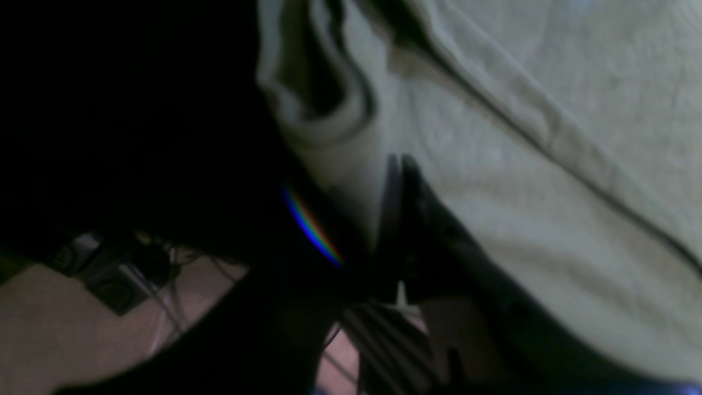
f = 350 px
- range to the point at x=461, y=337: 0.069 meters.
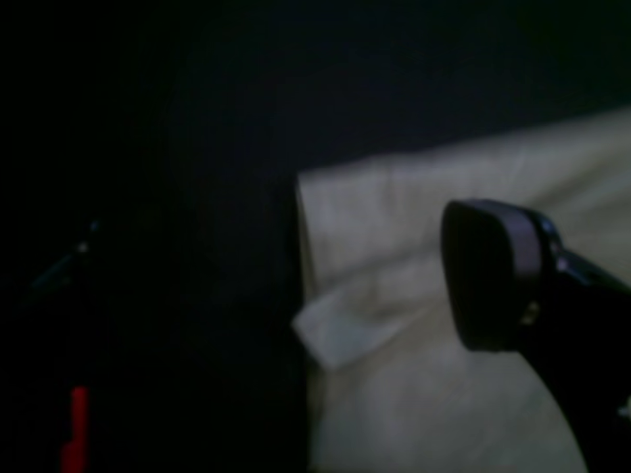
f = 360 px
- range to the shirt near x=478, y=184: 0.220 meters.
